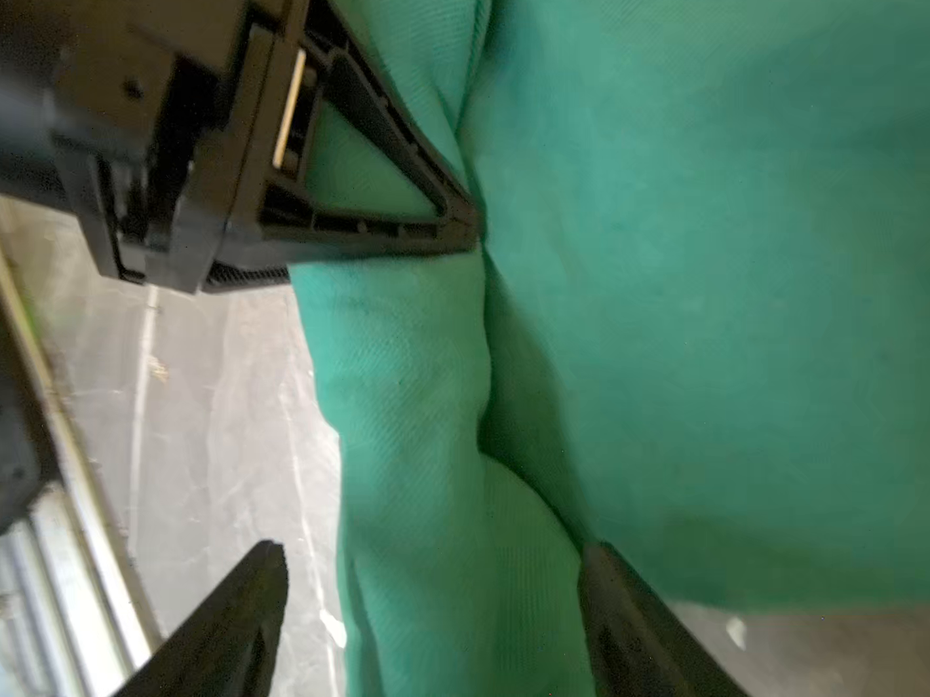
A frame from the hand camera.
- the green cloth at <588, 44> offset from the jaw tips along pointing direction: 3 inches.
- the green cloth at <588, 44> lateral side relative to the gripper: Right.
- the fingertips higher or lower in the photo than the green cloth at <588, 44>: Lower.
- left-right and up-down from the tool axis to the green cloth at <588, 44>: Right by 2 inches / up by 4 inches.
